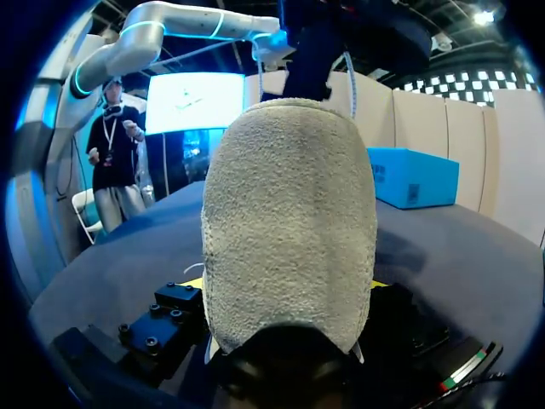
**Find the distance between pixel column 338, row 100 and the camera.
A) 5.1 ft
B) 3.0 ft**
A

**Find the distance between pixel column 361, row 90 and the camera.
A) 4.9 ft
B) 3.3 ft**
A

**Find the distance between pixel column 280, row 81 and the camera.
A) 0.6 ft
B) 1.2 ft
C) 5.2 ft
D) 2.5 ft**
C

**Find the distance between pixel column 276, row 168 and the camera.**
0.2 ft

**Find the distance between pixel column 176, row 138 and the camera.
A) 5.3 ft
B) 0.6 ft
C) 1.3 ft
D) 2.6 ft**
A

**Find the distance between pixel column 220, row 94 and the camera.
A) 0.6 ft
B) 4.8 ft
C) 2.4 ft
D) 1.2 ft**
B

